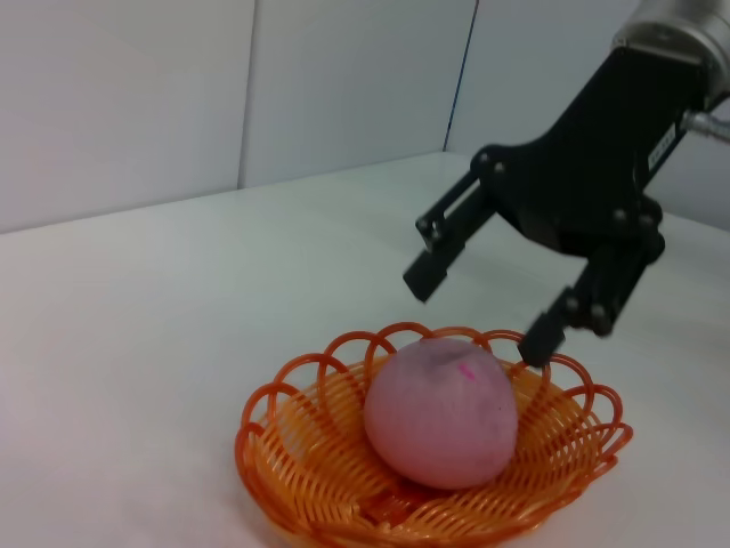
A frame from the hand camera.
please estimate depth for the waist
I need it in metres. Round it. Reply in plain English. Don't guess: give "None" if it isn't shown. None
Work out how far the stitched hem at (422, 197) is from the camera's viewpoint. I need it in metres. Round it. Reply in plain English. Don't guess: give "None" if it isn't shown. None
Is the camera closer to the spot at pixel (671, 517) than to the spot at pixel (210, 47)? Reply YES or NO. YES.
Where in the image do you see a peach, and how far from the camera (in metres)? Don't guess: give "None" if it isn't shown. (439, 413), 0.26 m
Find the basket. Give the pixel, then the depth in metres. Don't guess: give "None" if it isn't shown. (285, 457), 0.26 m
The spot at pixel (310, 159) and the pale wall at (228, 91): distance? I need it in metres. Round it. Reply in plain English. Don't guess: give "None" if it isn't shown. About 0.13 m.
